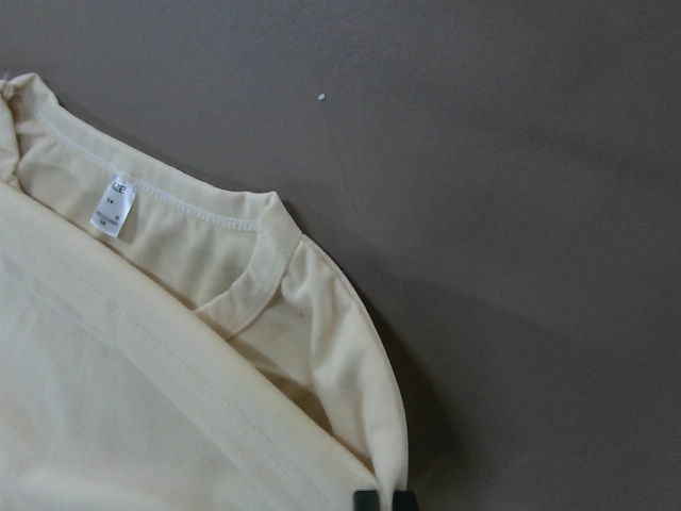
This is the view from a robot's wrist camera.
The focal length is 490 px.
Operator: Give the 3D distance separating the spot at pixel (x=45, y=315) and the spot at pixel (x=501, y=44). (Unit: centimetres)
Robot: 23.7 cm.
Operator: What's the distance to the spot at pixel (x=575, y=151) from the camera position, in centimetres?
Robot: 16.4 cm.
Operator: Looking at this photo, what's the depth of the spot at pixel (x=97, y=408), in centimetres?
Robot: 23.0 cm.
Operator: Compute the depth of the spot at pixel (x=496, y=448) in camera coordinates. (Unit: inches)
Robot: 7.1 in.
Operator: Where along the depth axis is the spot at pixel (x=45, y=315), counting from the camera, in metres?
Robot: 0.242 m.
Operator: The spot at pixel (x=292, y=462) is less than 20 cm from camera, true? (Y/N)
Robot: Y.
